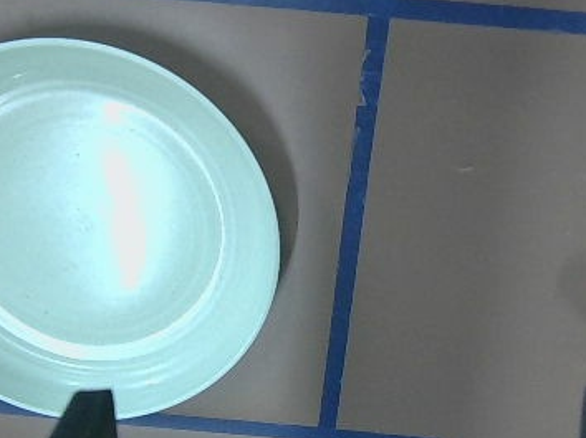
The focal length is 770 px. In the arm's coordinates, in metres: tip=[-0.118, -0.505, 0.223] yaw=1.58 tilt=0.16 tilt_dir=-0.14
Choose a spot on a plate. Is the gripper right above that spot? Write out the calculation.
Plate: at (70, 214)
Going straight down, the gripper lands at: (334, 133)
Error right in the image ~ -0.131 m
Error up in the image ~ -0.037 m
Image right, in the arm's axes = (cos(yaw), sin(yaw)) = (cos(1.58), sin(1.58)) = (-0.009, 1.000)
Image up, in the arm's axes = (-sin(yaw), cos(yaw)) = (-1.000, -0.009)
Move = error right * image right + error up * image up = -0.131 * (-0.009, 1.000) + (-0.037) * (-1.000, -0.009) = (0.038, -0.131) m
Target = tip + move = (-0.118, -0.505) + (0.038, -0.131) = (-0.080, -0.636) m
Length of the move = sqrt(0.038**2 + (-0.131)**2) = 0.136 m
Lined up (within 0.02 m)? 0.136 >= 0.02, so no
